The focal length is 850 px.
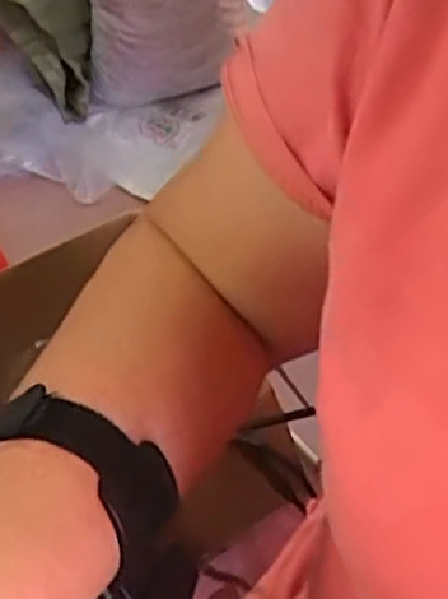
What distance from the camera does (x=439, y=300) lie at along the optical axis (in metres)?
0.23

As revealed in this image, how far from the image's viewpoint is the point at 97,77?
1833 millimetres

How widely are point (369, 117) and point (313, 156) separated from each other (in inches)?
1.45

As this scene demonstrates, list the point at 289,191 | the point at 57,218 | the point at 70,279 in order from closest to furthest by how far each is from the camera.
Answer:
the point at 289,191
the point at 70,279
the point at 57,218

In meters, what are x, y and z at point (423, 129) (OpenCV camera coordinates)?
(0.053, -0.046, 0.229)

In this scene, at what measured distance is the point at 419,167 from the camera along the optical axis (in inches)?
9.10

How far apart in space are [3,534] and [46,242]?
54.91 inches

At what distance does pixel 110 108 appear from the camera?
1921mm

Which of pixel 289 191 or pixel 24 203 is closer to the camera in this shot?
pixel 289 191

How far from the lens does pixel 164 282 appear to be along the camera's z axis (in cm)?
35.0

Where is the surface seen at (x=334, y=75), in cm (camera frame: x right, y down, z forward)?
(3.3, -6.8, 25.6)

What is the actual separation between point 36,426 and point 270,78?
140 millimetres

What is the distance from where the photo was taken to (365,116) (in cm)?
23.9

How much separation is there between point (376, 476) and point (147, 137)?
66.52 inches

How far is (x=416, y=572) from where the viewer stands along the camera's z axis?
9.95 inches

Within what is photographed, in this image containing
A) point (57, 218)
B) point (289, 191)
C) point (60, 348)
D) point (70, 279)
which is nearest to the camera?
point (289, 191)

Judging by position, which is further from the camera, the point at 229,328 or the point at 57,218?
the point at 57,218

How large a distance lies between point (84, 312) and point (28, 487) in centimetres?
9.9

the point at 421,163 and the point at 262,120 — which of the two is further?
the point at 262,120

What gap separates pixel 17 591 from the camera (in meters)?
0.24

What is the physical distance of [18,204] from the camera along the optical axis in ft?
5.60

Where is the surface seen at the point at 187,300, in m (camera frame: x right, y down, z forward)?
(-0.015, 0.000, 0.348)

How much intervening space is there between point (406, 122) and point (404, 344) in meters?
0.06
